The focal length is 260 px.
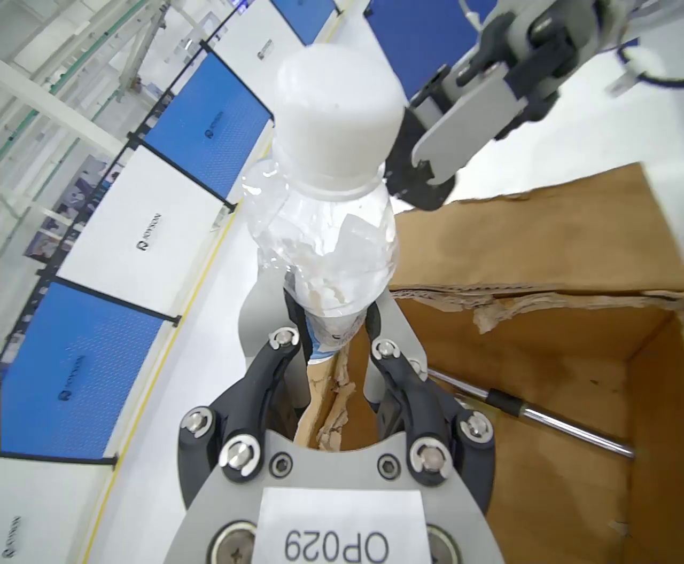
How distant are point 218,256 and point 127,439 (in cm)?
185.5

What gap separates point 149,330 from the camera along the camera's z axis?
233.9cm

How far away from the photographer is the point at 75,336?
1.954 m

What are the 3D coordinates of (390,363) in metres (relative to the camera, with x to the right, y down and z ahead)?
(0.021, 0.027, 0.090)

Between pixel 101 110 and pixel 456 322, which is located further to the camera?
pixel 101 110

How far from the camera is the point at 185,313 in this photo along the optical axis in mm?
2509

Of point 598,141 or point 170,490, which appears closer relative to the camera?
point 598,141

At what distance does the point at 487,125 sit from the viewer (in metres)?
0.144

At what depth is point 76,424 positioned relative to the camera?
77.05 inches

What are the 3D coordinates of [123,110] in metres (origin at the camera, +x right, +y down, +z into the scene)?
(-5.488, -4.646, 6.287)

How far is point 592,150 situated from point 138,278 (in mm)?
2884

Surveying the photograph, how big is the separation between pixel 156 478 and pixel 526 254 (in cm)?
241.5

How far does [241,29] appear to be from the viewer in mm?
2805

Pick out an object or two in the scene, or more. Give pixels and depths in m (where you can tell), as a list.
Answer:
- crumpled clear plastic bottle (326, 235)
- short black collar (505, 402): 0.253 m

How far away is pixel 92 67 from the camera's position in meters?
4.962

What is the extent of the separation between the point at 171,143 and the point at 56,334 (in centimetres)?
197.6

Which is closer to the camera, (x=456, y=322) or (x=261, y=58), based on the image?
(x=456, y=322)

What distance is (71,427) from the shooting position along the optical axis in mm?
1934
